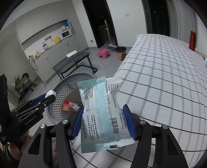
the spot at [126, 40]/the pale blue-and-white sealed packet @ [101, 114] farther from lens	The spot at [126, 40].
distance the spot at [140, 82] to the spot at [65, 82]	35.2 centimeters.
the checked bedsheet @ [161, 77] / the pale blue-and-white sealed packet @ [101, 114] distance	22.7 centimeters.
depth at the checked bedsheet @ [161, 77]	20.1 centimeters.
Distance (the spot at [89, 43], the spot at [86, 114])	316.5 centimeters.
